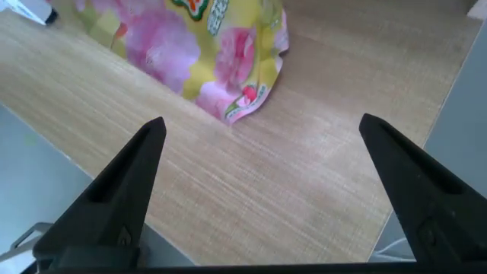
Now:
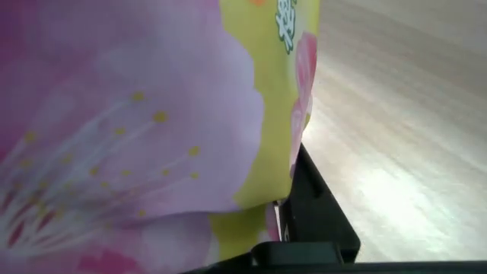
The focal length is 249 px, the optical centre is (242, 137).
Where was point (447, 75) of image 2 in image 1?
out of view
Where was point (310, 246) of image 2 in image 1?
on the gripper
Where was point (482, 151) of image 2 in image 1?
[306, 20]
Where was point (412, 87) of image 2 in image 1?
out of view
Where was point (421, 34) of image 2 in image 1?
out of view
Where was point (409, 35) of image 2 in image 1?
out of view
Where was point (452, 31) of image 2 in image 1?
out of view
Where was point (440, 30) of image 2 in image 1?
out of view
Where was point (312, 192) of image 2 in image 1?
on the gripper
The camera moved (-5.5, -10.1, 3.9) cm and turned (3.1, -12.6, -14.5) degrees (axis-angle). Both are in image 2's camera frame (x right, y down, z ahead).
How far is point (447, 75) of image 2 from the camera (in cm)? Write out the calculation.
In image 1: out of view, so can't triangulate
Depth by eye ≈ 26.2 cm
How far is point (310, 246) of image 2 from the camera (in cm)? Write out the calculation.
In image 1: it moves with the camera, so can't triangulate
Depth by eye ≈ 6.4 cm
